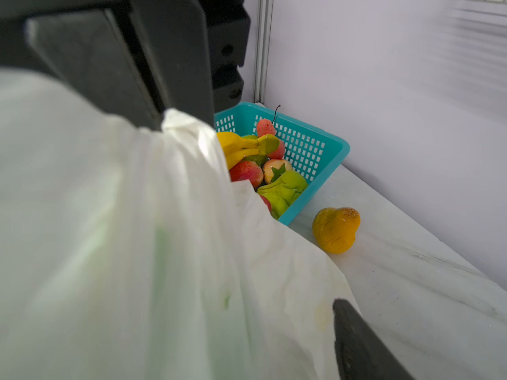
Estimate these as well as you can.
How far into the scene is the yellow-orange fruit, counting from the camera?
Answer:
The yellow-orange fruit sits about 33.5 centimeters away.
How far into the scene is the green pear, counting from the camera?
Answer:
The green pear sits about 38.8 centimeters away.
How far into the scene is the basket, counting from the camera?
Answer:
The basket sits about 46.1 centimeters away.
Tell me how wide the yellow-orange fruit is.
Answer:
That'd be about 6.4 centimeters.
